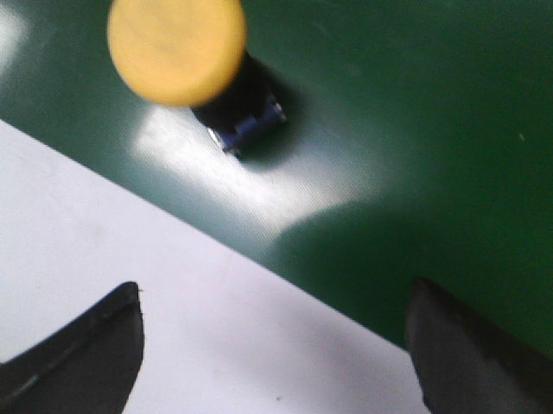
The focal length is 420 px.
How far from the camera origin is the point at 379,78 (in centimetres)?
17.9

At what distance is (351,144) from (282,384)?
5.88 inches

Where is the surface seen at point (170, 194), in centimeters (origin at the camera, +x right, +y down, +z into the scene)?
(-4.6, -0.1, 19.0)

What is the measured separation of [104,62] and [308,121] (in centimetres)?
9.7

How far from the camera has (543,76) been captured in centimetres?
17.0

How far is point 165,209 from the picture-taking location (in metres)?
0.191

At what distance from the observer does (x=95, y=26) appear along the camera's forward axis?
0.197m

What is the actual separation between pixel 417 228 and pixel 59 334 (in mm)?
136

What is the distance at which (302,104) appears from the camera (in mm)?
183

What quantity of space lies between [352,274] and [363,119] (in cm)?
6.5

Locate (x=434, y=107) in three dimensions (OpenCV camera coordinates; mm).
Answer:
(66, -37, 175)

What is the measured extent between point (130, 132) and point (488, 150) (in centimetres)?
15.3

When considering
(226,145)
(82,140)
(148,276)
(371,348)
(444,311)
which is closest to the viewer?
(444,311)

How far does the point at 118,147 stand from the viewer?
19.4cm

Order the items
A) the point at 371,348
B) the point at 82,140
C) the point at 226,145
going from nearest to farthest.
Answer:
the point at 226,145 → the point at 82,140 → the point at 371,348

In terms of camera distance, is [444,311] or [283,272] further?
[283,272]

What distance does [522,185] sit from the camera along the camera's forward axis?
0.557 feet

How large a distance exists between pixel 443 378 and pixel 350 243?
86mm

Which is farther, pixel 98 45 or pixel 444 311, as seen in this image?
pixel 98 45

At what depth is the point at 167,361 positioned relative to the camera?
0.258 m

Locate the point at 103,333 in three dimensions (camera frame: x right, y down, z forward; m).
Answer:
(-0.035, 0.028, 0.089)

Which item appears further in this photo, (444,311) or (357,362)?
(357,362)

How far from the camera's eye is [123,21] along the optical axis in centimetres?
9.8
